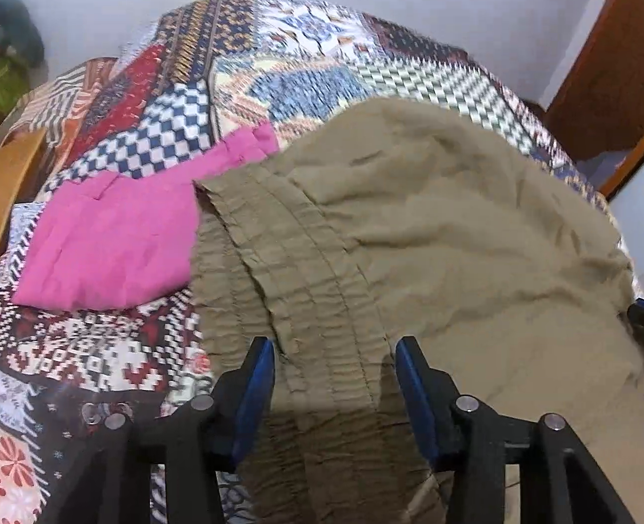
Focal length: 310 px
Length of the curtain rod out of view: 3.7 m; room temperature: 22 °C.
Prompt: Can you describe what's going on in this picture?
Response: A gripper with two black and blue jaws is reaching over a surface covered in a colourful patchwork-patterned fabric. A khaki garment with a gathered band lies in front of it, with a bright pink cloth to the left. Pale walls and some brown wooden surfaces are visible in the background.

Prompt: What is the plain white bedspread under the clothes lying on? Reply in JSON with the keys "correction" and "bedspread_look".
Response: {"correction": "The bedspread is not plain white, and what lies beneath it can't be seen.", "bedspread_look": "multicoloured patchwork pattern"}

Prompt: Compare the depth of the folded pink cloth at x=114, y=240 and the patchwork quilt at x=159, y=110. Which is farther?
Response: patchwork quilt

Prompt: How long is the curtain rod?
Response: 3.7 m

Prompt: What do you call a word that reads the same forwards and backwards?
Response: It is called a palindrome.

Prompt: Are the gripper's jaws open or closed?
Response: Open

